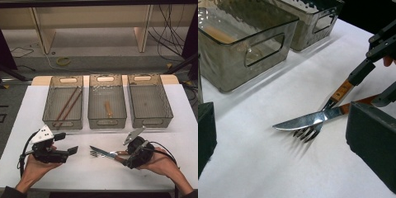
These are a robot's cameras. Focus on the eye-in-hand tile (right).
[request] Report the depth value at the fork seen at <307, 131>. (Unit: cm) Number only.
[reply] 23.0
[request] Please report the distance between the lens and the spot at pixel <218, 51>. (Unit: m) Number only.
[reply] 0.189
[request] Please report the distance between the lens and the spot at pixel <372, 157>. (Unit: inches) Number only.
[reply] 3.5
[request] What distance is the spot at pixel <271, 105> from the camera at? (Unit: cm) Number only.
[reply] 24.5
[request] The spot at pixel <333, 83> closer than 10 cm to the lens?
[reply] Nope.
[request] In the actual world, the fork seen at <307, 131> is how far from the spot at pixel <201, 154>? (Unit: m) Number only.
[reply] 0.166
